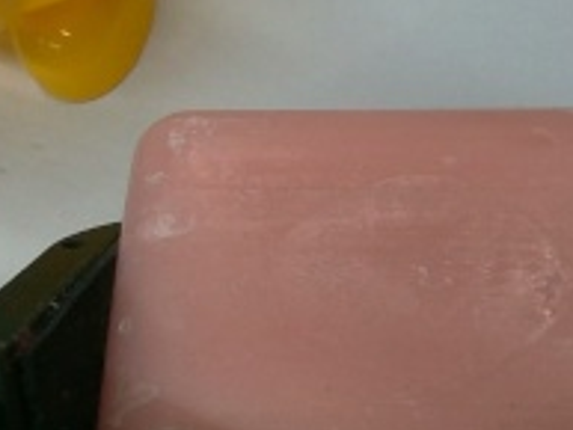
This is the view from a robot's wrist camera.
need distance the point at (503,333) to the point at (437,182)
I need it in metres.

0.019

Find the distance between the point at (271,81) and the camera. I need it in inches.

6.0

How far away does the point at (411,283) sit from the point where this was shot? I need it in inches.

2.8

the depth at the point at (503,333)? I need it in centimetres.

6.9

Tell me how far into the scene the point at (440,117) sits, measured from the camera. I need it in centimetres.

8.1

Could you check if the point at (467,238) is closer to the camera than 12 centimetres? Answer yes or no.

Yes.

